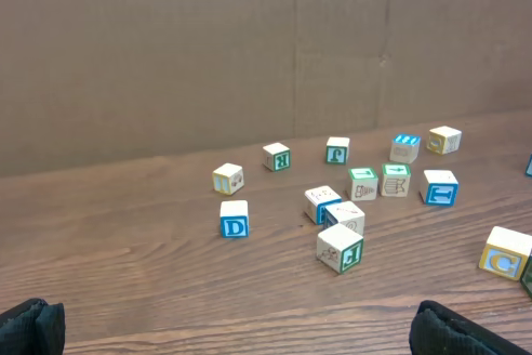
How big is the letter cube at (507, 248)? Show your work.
Physical span ≈ 4.0 cm
Edges: (499, 274), (513, 231)
Span in pixels = √((513 - 499)² + (274 - 231)²) = 45 px
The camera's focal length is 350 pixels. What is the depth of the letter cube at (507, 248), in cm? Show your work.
Distance from the camera = focal length × physical span / span in pixels = 350 × 4.0 / 45 = 31.1 cm
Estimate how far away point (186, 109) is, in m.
0.604
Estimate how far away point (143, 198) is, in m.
0.500
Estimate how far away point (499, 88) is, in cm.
61.0
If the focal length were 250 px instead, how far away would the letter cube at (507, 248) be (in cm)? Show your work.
Distance from the camera = focal length × physical span / span in pixels = 250 × 4.0 / 45 = 22.2 cm
